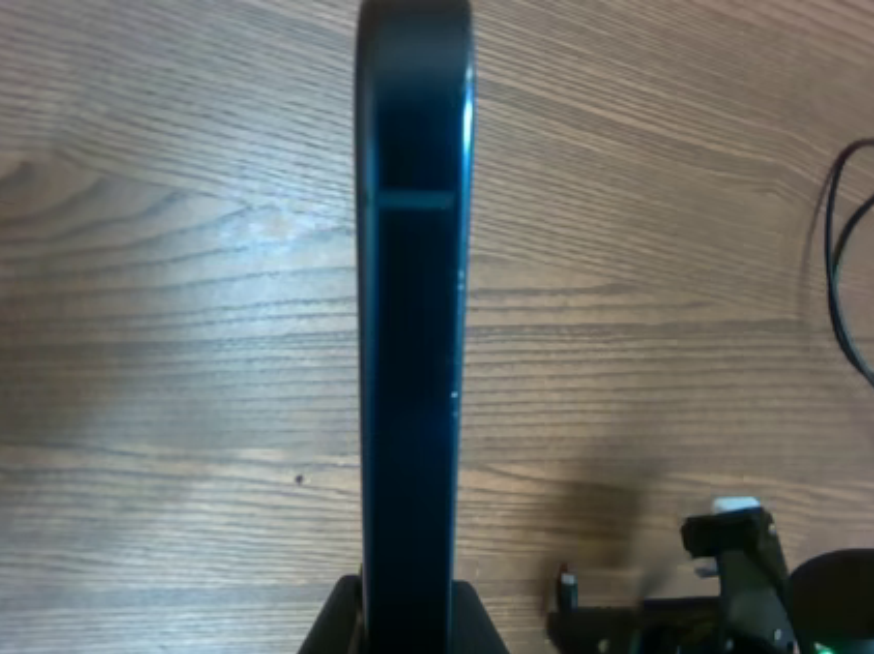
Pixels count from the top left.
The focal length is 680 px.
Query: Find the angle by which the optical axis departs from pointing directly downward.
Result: Approx. 26°.
